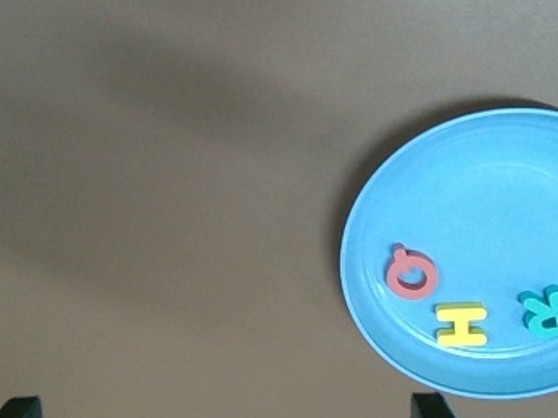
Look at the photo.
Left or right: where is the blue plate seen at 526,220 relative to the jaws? right
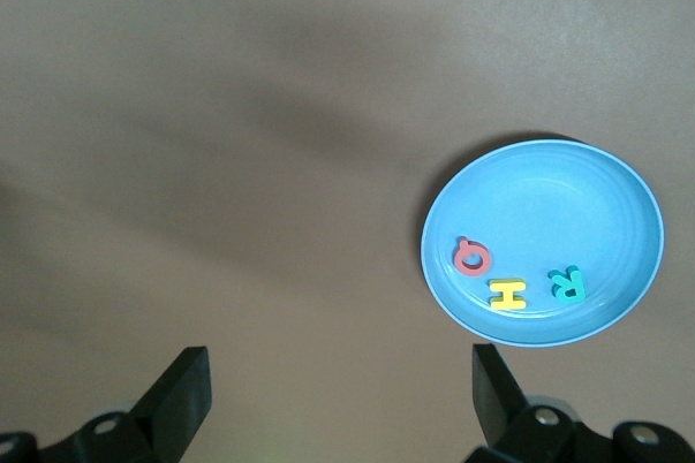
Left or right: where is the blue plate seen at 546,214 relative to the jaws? right
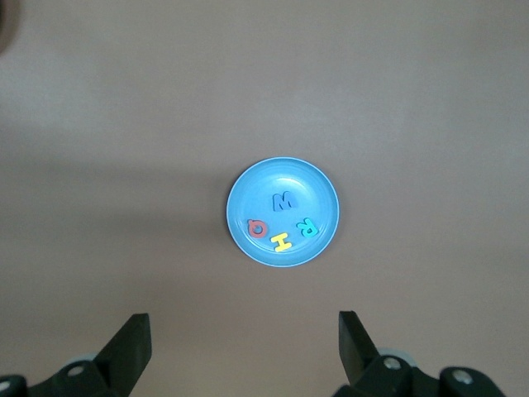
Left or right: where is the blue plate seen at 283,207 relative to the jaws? right
